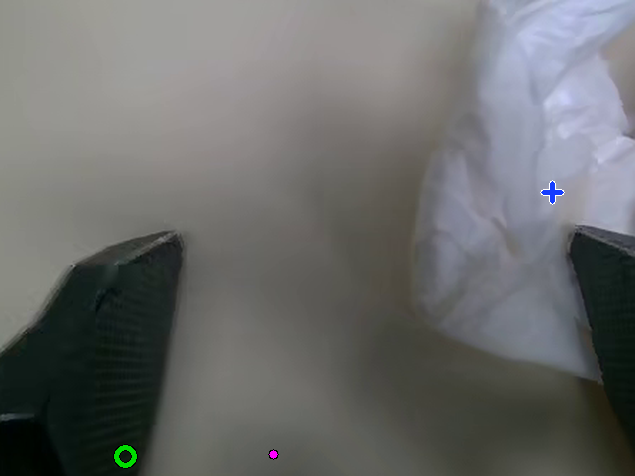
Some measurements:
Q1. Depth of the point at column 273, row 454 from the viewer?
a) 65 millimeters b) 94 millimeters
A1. b

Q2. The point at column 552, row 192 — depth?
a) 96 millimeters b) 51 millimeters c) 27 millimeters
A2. a

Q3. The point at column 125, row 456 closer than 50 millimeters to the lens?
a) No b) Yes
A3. a

